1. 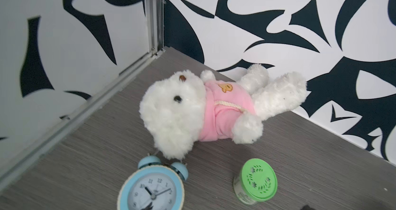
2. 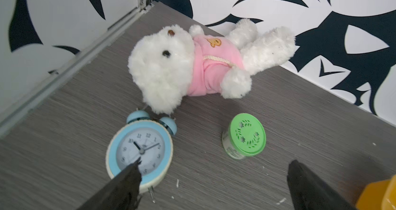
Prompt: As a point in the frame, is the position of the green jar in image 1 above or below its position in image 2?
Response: Below

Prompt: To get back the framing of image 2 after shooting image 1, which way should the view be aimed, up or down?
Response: Down

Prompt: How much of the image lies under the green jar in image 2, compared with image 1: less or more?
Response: More

